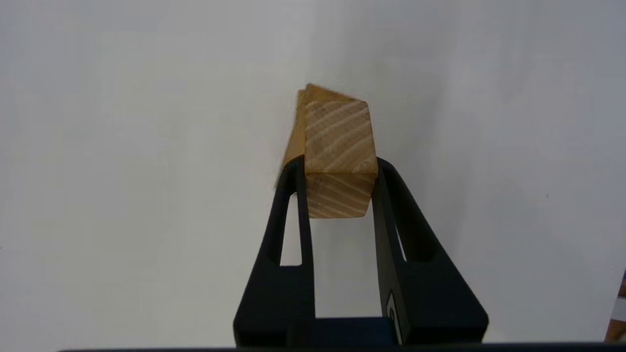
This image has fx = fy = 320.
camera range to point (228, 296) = 22.9 centimeters
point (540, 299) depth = 22.1 centimeters
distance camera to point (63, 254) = 22.7 centimeters
